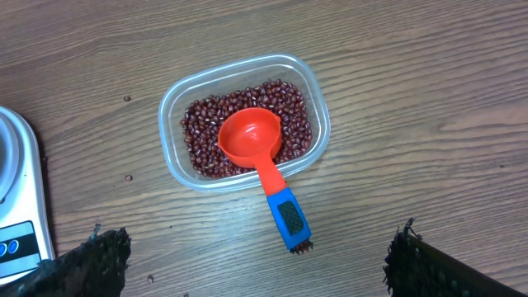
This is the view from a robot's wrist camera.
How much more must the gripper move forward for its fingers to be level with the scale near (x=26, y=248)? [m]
0.155 metres
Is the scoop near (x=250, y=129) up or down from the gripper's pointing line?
down
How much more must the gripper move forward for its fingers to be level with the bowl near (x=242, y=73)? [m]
0.206 metres
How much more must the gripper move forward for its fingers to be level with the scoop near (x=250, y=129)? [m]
0.204 metres
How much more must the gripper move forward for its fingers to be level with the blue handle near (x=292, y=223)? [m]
0.092 metres
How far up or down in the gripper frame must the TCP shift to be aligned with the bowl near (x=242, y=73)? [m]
up: 0.026 metres
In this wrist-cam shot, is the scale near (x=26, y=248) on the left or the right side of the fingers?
left
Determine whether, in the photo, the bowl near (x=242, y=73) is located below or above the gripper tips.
above
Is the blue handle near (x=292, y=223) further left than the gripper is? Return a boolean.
false
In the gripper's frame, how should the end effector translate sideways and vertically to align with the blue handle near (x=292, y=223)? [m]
right: 0.023 metres, down: 0.069 metres
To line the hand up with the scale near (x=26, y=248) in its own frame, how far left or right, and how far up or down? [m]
left: 0.270 metres, down: 0.161 metres
